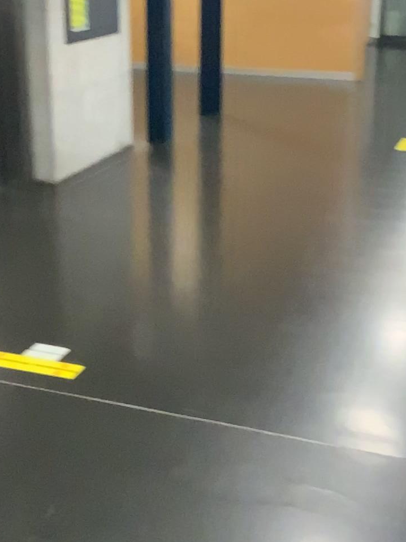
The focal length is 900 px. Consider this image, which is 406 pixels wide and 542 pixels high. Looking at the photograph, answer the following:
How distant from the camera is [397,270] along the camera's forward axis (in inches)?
164

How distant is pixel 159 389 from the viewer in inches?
123

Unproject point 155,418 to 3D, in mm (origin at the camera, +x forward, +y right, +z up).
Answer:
(2936, -153, -474)

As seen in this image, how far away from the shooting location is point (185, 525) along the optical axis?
7.91ft

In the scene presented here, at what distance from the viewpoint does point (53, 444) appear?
2.78 metres

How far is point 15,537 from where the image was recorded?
2.35 m

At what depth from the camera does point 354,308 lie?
375cm

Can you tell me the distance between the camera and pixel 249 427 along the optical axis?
114 inches

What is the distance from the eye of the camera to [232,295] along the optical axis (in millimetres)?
3891

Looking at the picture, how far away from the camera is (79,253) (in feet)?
14.4
